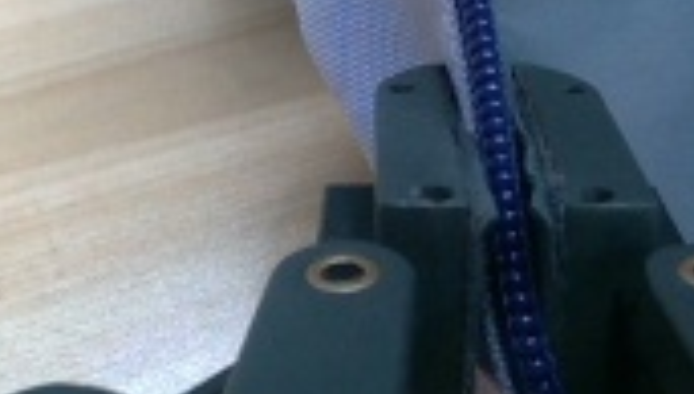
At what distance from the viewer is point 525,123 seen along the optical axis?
101 mm

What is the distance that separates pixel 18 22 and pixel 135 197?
5.0 centimetres

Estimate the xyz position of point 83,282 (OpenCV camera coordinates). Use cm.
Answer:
(-4.7, 1.5, 16.5)

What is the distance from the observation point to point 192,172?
0.177 m

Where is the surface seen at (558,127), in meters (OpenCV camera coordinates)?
(0.023, -0.008, 0.095)

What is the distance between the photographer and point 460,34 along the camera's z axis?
0.339 feet

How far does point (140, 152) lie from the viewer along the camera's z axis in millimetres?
178

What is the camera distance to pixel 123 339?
160 mm

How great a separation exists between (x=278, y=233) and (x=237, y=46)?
0.046m

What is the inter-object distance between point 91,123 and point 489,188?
110 millimetres

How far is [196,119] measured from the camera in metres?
0.183

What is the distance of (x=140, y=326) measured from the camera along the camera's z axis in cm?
16.2

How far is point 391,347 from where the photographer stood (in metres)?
0.067

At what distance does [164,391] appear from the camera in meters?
0.157

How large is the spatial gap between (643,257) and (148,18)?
0.140 meters

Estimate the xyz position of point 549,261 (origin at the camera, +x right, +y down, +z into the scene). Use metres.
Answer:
(0.020, 0.006, 0.085)

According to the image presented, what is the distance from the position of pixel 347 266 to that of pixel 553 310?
0.022 meters

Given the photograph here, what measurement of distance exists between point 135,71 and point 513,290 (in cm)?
12.1
